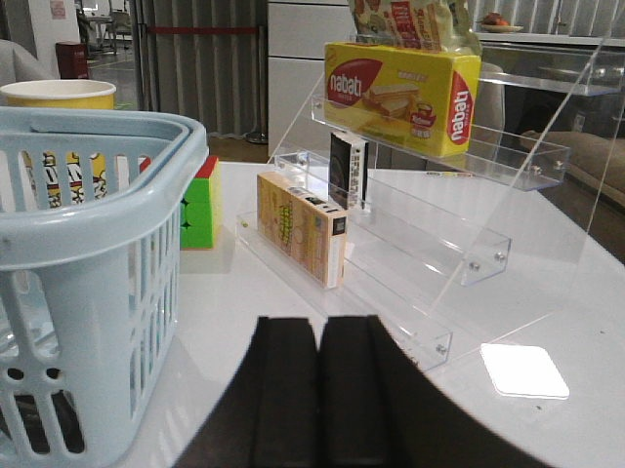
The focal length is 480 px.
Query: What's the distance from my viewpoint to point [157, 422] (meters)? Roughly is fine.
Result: 0.34
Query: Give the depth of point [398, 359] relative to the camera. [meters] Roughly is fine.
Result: 0.09
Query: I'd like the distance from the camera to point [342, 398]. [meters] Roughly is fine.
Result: 0.09
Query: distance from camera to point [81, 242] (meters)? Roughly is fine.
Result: 0.20
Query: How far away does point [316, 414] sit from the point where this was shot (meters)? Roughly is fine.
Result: 0.08
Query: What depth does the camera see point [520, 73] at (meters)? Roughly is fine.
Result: 0.43
